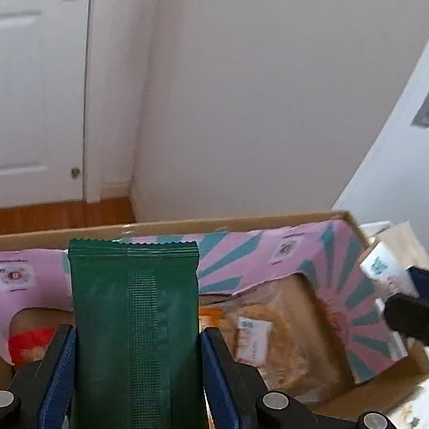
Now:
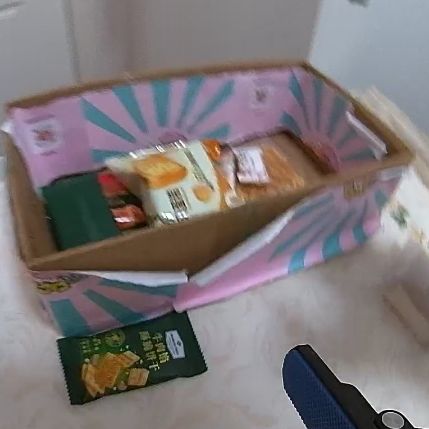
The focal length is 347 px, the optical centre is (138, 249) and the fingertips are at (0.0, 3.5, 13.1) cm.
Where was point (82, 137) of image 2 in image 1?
[60, 284]
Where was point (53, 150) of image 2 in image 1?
[22, 287]
